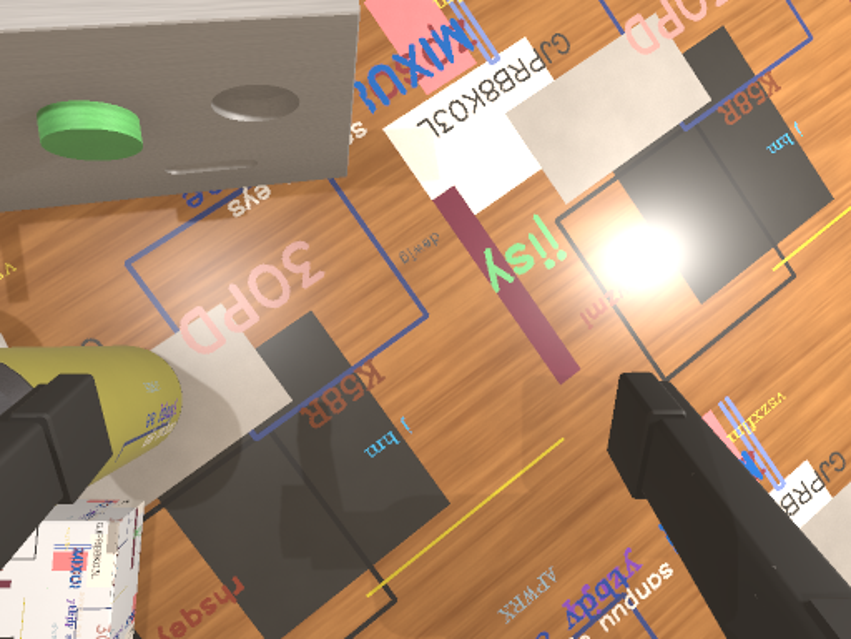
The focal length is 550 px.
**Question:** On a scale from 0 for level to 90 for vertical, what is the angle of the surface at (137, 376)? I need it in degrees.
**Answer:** 90

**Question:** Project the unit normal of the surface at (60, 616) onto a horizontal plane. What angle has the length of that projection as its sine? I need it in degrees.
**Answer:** 0

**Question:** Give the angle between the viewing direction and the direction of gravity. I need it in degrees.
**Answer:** 10

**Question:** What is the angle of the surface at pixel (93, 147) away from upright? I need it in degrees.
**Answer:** 0

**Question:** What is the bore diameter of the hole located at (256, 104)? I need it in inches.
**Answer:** 1.2

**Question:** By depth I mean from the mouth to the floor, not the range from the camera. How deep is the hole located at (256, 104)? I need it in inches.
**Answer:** 0.3

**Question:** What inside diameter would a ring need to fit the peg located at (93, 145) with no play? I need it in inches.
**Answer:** 1.2

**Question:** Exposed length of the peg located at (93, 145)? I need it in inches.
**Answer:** 0.3

